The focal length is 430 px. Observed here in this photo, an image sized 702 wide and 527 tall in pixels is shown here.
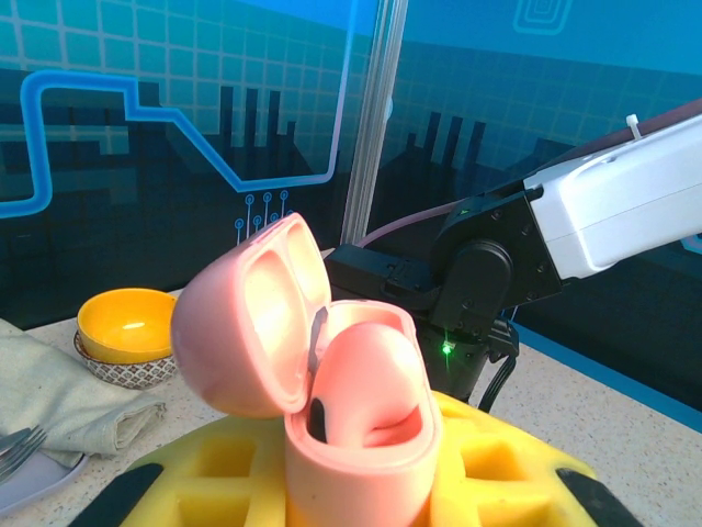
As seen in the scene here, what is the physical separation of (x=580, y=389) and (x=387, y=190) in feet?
1.591

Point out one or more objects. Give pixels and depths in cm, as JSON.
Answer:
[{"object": "case", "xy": [362, 486], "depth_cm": 5.4}, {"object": "pink earbud", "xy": [368, 380], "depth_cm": 6.2}]

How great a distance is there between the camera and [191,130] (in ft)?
1.903

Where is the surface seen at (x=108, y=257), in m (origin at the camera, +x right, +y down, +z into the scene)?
(-0.319, -0.007, 0.558)

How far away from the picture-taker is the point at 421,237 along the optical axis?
32.61 inches

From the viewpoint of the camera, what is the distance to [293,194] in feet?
2.517

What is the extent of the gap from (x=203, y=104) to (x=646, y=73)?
0.587 meters

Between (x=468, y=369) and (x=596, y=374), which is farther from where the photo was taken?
(x=596, y=374)

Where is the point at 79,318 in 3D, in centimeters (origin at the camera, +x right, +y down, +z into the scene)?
(-26.1, 5.4, 40.6)

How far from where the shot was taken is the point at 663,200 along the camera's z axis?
0.674 feet

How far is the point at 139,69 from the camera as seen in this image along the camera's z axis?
504mm

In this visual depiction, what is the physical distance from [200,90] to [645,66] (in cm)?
58.6

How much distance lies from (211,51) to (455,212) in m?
0.461

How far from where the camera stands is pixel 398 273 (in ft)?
0.922

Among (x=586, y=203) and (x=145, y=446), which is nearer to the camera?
(x=586, y=203)

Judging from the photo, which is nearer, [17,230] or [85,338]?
[85,338]

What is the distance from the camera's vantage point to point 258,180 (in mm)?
697

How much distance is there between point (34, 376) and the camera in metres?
0.406
